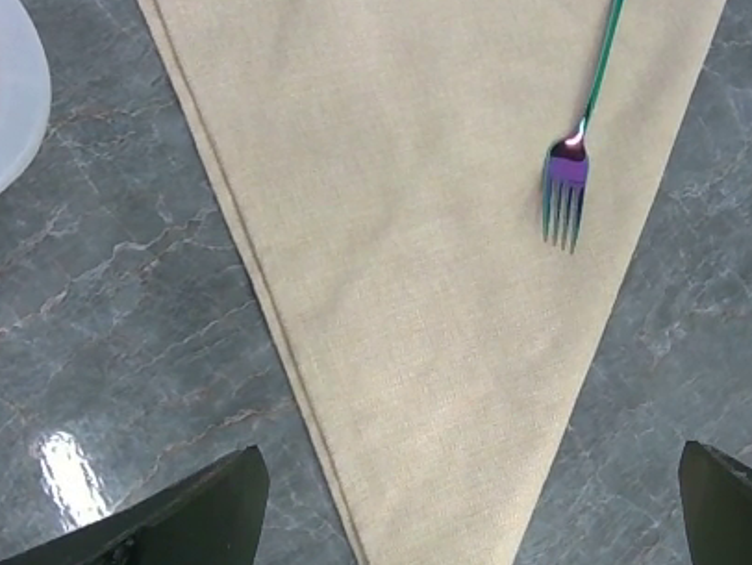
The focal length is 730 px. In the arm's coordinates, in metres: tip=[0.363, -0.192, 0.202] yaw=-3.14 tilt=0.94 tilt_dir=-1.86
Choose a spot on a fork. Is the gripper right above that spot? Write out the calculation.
Fork: at (565, 173)
Spot straight below the gripper: (323, 414)
Gap right in the image ≈ 0.118 m
Gap up in the image ≈ 0.117 m
Image right, in the arm's axes = (cos(yaw), sin(yaw)) = (cos(-3.14), sin(-3.14)) = (-1.000, -0.002)
Image up, in the arm's axes = (-sin(yaw), cos(yaw)) = (0.002, -1.000)
Move = gap right × image right + gap up × image up = 0.118 × (-1.000, -0.002) + 0.117 × (0.002, -1.000) = (-0.118, -0.117) m
Target = tip + move = (0.363, -0.192) + (-0.118, -0.117) = (0.245, -0.309) m
Distance to move = √((-0.118)² + (-0.117)²) = 0.166 m
Lined up (within 0.02 m)? 0.166 ≥ 0.02, so no
